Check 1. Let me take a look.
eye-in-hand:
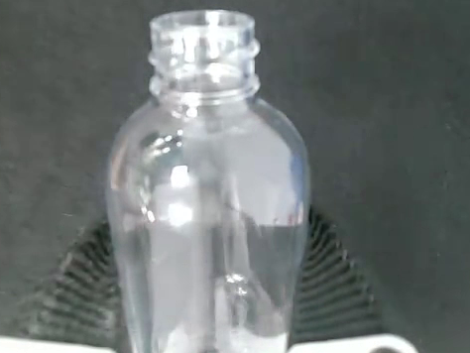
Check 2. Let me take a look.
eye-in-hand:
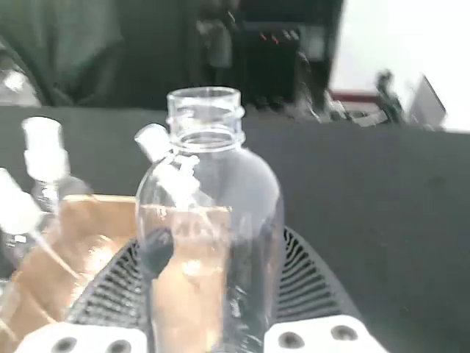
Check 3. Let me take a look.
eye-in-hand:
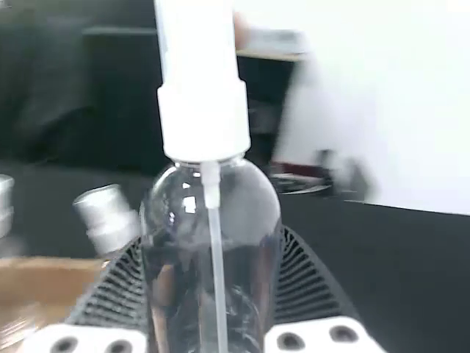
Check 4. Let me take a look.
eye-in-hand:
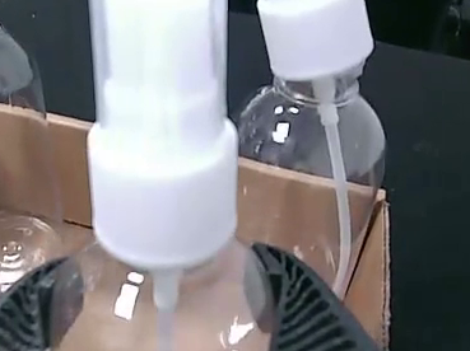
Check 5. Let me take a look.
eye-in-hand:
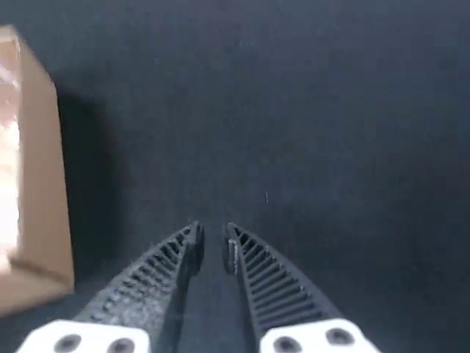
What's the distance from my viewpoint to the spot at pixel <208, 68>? 0.234 metres
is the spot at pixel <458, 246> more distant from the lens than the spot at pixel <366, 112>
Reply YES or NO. NO
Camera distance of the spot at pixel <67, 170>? 0.212 metres
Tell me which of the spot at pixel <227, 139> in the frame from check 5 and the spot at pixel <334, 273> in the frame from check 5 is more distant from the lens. The spot at pixel <227, 139> in the frame from check 5
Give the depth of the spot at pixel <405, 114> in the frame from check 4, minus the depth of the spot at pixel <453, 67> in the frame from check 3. -0.413 metres
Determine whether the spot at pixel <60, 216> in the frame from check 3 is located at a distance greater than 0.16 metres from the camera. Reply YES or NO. YES
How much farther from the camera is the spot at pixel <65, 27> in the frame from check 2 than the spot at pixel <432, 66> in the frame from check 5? 0.376 metres
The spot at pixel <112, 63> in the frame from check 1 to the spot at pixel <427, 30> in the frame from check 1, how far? 0.154 metres
